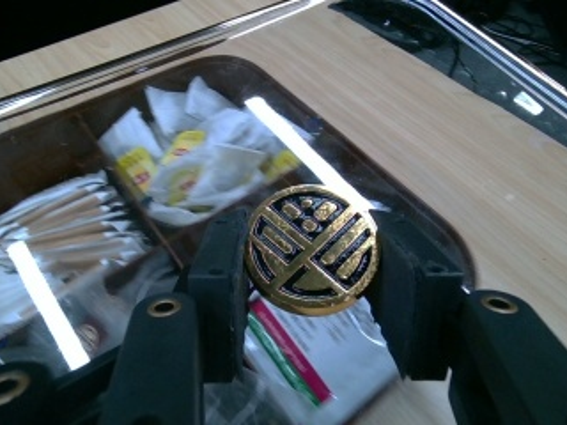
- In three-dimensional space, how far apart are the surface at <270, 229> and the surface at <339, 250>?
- 17 mm
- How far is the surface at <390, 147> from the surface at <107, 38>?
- 327 mm
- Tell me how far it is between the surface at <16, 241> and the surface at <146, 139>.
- 101 mm
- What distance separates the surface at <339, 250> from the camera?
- 88 mm
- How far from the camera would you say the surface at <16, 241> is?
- 215 mm
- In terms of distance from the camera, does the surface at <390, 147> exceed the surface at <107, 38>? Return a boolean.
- False
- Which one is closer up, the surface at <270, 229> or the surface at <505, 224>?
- The surface at <270, 229>
